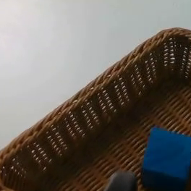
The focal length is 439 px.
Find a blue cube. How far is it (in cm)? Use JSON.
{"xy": [168, 158], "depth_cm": 46.1}
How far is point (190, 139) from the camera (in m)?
0.475
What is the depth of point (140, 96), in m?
0.558
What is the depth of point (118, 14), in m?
0.641
